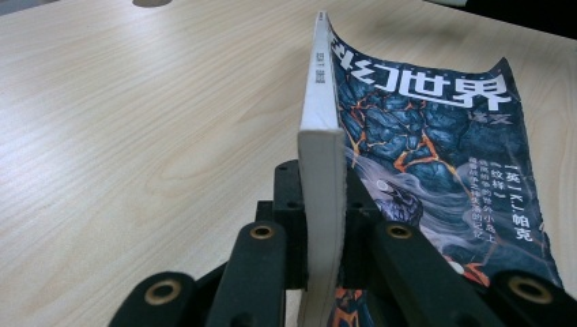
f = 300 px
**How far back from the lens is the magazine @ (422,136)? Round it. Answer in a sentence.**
The z-distance from the camera to the magazine @ (422,136) is 9 inches.

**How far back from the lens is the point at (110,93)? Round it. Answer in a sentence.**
The z-distance from the camera to the point at (110,93) is 10 inches.

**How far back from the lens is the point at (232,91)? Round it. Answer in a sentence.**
The z-distance from the camera to the point at (232,91) is 10 inches.

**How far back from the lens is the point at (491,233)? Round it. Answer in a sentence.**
The z-distance from the camera to the point at (491,233) is 7 inches.

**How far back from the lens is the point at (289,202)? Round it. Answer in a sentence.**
The z-distance from the camera to the point at (289,202) is 3 inches.

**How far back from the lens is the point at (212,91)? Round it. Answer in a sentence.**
The z-distance from the camera to the point at (212,91) is 10 inches.

